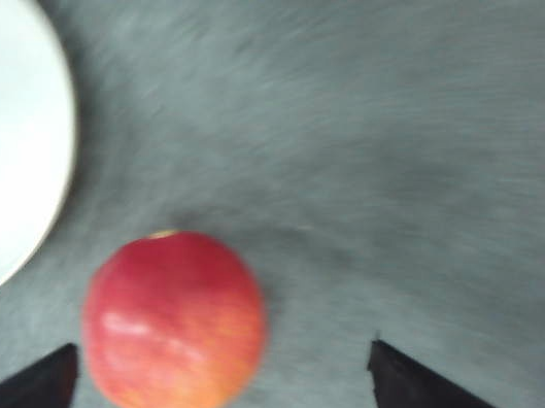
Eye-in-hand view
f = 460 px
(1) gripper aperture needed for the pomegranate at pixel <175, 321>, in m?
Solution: 0.075 meters or so.
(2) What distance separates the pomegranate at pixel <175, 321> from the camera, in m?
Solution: Looks like 0.167 meters.
